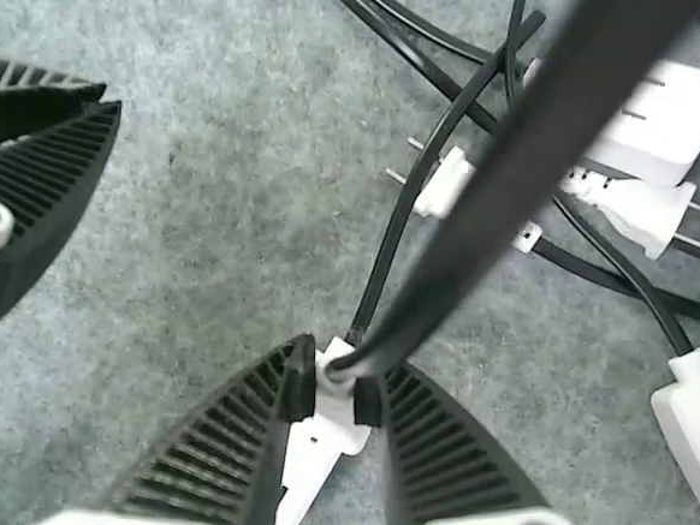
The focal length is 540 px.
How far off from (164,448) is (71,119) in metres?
0.09

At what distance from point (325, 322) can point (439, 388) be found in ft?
0.27

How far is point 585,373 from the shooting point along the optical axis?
0.17 metres

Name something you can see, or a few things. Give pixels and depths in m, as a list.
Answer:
- white plug (308,442): 0.160 m

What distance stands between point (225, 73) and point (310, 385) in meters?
0.14

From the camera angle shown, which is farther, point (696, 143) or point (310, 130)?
point (310, 130)

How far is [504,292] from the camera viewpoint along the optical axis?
0.588ft

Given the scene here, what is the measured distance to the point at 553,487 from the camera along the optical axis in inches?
6.66

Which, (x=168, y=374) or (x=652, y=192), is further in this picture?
(x=168, y=374)

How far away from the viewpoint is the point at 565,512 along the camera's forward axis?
168 millimetres

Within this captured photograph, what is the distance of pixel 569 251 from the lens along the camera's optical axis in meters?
0.18

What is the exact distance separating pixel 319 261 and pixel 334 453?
6.4 centimetres

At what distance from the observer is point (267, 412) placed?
101 millimetres

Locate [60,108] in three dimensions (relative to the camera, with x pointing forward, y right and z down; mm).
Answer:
(144, -74, -40)

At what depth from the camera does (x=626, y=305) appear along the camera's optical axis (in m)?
0.17

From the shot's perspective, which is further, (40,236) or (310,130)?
(310,130)

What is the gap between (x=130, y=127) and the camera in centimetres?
20.5

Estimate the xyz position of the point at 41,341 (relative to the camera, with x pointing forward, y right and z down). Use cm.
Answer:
(19.8, -10.9, 2.8)
